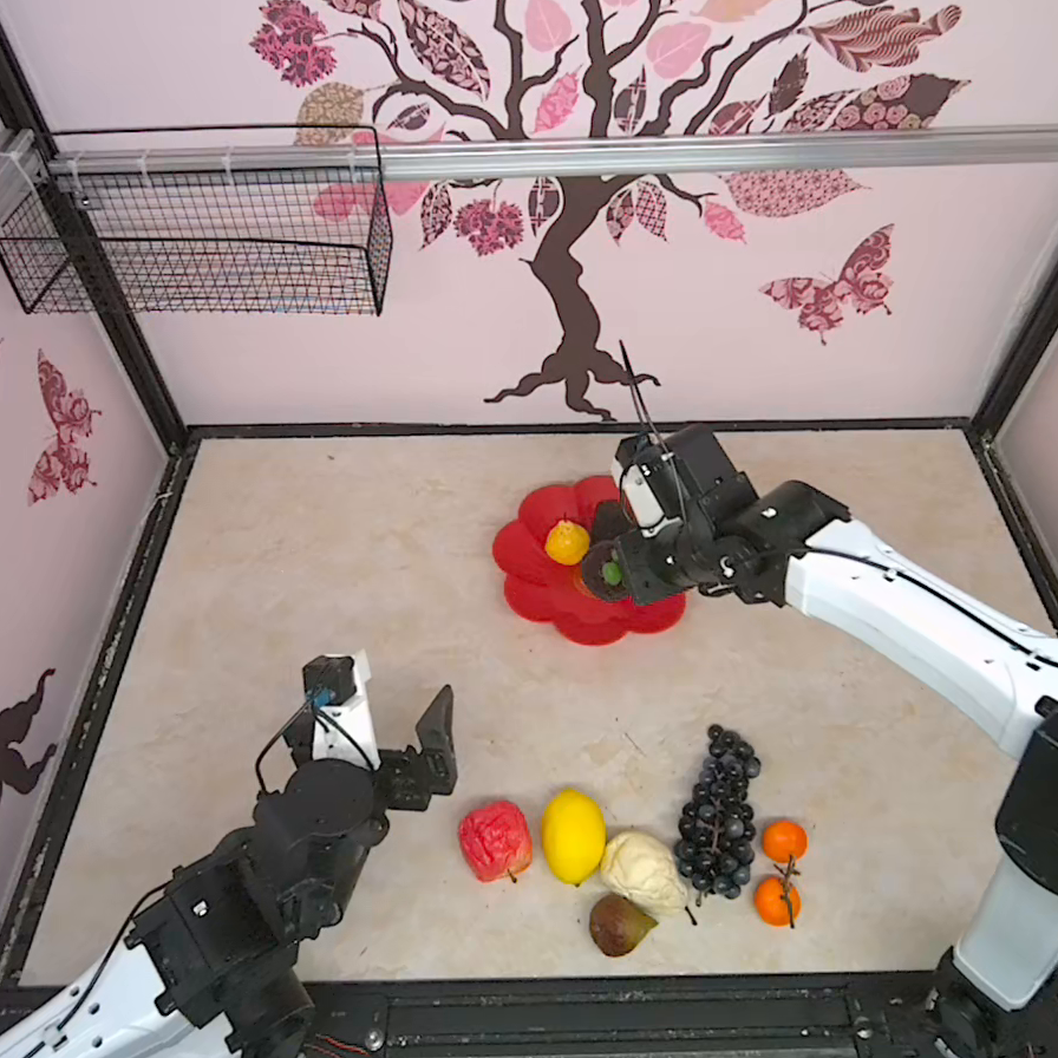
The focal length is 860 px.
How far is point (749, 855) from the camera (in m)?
0.83
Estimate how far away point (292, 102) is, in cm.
91.4
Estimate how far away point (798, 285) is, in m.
1.13
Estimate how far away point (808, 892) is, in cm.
83.4
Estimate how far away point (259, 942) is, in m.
0.54
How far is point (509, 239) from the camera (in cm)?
106.4
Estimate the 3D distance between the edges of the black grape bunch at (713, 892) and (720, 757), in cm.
12.6
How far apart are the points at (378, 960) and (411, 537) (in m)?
0.50
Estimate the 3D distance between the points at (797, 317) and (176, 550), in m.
0.88
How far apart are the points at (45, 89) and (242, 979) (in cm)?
87.8
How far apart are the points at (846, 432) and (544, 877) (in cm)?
75.7
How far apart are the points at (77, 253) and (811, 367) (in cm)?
94.7
